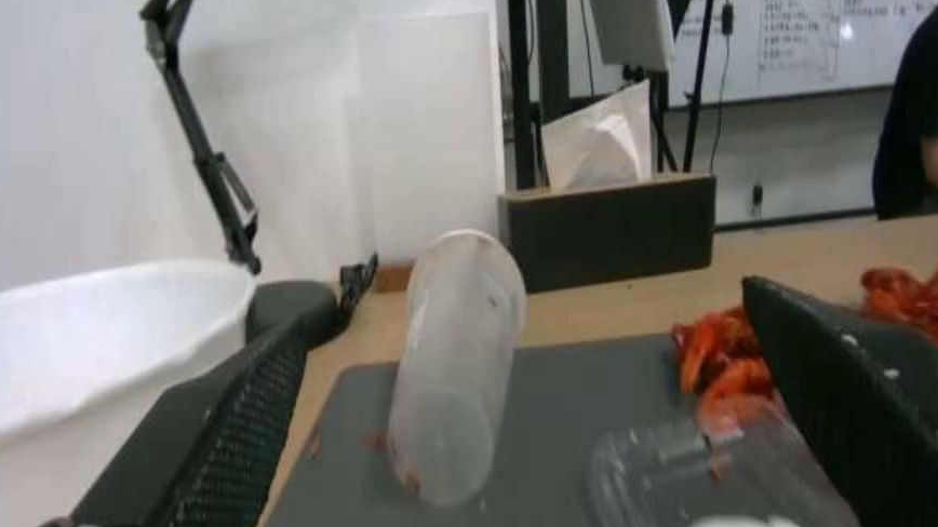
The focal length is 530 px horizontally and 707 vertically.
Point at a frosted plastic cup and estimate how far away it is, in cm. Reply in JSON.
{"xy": [453, 365], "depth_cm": 29.1}
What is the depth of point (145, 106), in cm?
65.5
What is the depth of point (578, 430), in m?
0.339
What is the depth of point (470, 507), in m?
0.286
